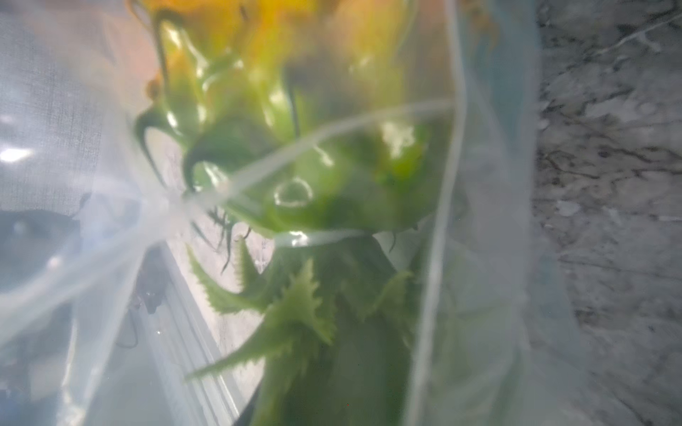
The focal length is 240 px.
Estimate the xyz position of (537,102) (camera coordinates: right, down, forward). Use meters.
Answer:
(0.092, -0.043, 0.106)

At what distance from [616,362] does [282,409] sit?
0.401ft

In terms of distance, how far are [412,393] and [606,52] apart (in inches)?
5.71

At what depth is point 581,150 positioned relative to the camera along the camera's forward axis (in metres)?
0.097

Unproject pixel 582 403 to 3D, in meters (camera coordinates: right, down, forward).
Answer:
(0.098, 0.072, 0.093)

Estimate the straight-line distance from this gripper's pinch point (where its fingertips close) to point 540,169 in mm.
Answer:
112

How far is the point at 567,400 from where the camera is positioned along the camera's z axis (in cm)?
9.5

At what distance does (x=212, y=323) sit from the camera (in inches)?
10.10

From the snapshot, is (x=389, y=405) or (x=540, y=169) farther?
(x=540, y=169)

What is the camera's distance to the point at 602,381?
0.090 metres

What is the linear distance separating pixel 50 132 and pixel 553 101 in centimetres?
78.4

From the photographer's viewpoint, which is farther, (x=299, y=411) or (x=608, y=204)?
(x=608, y=204)

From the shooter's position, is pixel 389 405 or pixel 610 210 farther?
pixel 610 210

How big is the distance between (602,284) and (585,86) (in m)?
0.074

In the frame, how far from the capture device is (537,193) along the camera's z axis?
0.342 feet

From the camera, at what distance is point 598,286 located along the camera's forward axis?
9.2 cm

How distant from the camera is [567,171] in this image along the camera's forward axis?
0.099m

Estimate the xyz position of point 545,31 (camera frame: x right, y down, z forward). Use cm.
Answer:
(9.5, -7.3, 10.5)

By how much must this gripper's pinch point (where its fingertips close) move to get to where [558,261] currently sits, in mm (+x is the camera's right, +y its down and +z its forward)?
(94, -29, 4)

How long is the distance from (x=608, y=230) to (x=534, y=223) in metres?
0.022

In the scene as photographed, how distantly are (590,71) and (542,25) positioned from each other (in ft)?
0.093

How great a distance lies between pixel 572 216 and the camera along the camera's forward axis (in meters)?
0.098

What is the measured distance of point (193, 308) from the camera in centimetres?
28.3
